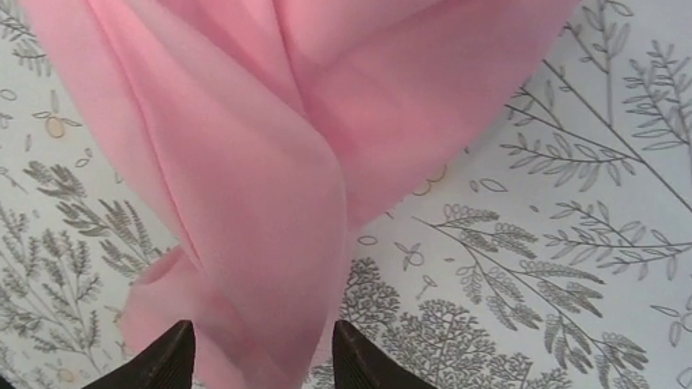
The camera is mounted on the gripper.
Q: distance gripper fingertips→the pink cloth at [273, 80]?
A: ~7.7 centimetres
